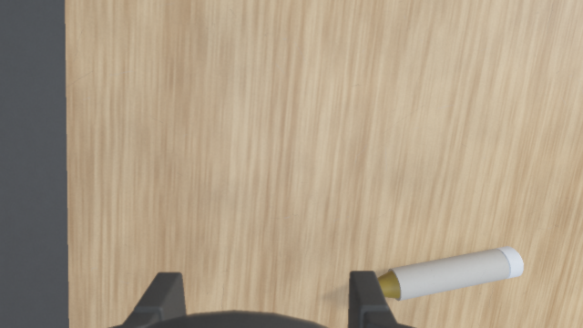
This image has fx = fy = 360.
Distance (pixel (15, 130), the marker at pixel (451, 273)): 0.217m
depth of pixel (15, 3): 0.146m
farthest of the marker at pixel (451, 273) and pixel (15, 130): the marker at pixel (451, 273)
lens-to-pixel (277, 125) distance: 0.173m
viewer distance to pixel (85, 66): 0.154m
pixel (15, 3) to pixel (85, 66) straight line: 0.035m
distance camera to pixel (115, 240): 0.170m
